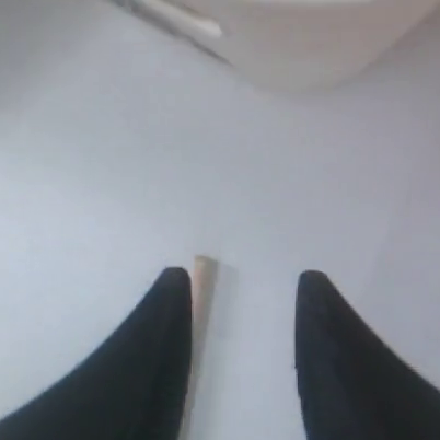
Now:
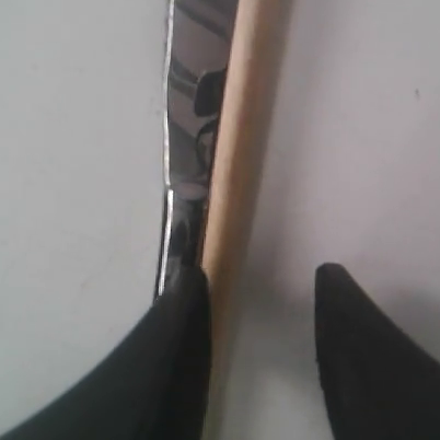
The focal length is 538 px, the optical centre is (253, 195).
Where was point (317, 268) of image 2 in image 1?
out of view
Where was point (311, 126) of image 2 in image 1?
out of view
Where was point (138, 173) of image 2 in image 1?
out of view
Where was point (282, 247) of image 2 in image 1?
out of view
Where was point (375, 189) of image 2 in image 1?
out of view
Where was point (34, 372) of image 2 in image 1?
out of view
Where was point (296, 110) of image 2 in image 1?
out of view
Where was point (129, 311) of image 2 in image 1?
out of view
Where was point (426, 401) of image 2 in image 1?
on the gripper
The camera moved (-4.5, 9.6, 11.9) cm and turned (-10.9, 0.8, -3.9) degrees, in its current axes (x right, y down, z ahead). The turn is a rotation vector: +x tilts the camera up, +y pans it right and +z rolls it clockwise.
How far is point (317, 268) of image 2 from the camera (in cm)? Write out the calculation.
Same point in image 1: out of view, so can't triangulate
Depth by eye ~ 12.8 cm
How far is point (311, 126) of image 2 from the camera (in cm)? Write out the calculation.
Same point in image 1: out of view, so can't triangulate
Depth by eye ~ 12.6 cm
